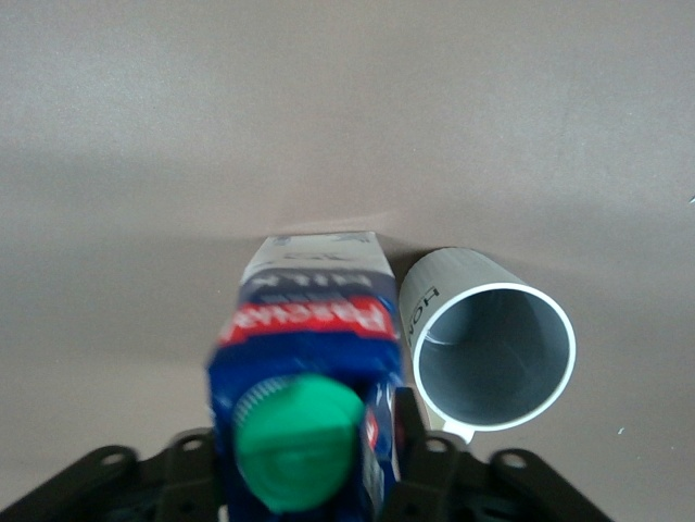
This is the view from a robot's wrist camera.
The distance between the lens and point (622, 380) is 12.6 inches.
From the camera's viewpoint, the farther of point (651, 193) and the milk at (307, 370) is point (651, 193).
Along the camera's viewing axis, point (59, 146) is 10.9 inches out.
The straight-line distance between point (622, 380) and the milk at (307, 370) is 12.1 inches.
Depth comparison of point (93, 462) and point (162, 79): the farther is point (162, 79).
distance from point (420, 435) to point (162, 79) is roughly 10.4 inches
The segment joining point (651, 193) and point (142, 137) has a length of 13.5 inches.
